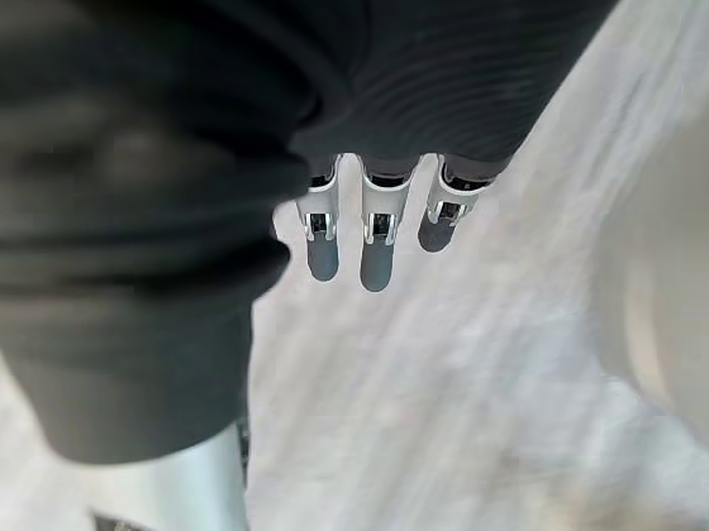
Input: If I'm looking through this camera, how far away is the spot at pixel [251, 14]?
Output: 4.2 centimeters from the camera.
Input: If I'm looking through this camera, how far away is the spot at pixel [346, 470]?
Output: 57.4 centimeters from the camera.
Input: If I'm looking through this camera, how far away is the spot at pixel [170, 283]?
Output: 4.7 centimeters from the camera.
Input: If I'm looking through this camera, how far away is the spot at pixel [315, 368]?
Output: 63.6 centimeters from the camera.
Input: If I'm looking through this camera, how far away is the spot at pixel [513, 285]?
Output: 55.9 centimeters from the camera.
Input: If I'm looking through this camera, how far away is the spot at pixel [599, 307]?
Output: 51.3 centimeters from the camera.
